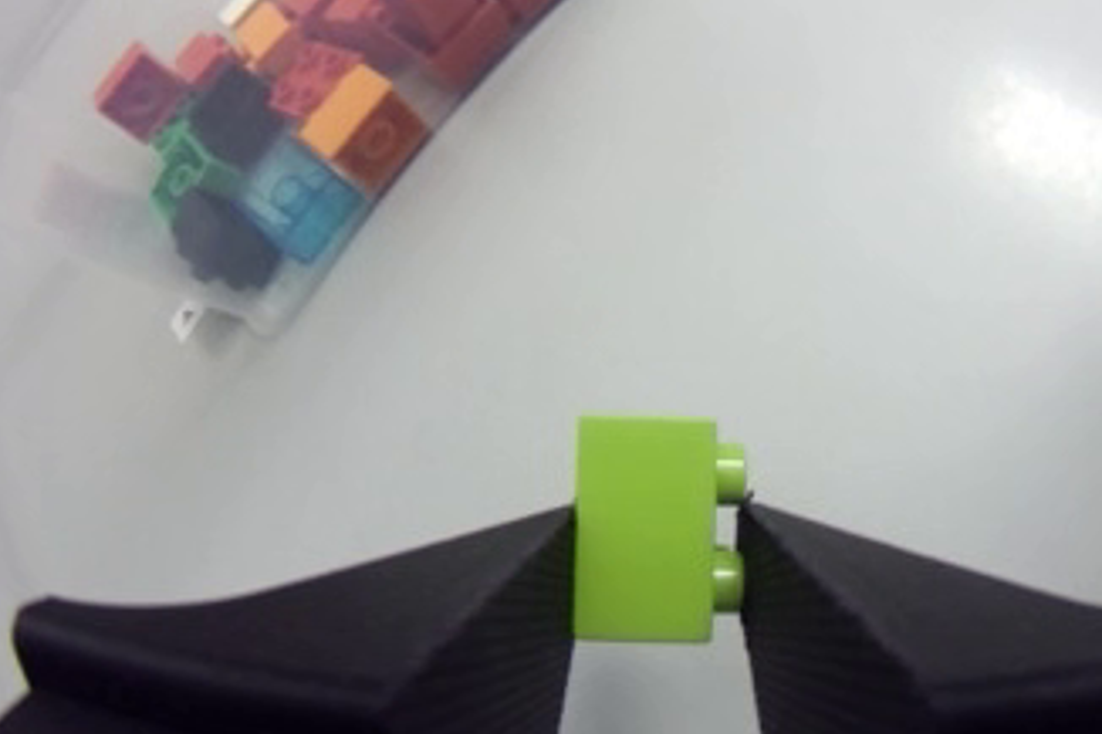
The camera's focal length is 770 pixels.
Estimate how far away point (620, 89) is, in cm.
24.3
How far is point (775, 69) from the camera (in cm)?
23.0
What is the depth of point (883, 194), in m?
0.21
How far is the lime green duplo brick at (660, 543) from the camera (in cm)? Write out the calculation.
True span ≈ 3.3 cm
Edge pixels: (660, 417), (660, 644)
Span in pixels = 644 - 417 = 227 px
Depth = focal length * true span / span in pixels = 770 * 3.3 / 227 = 11.2 cm
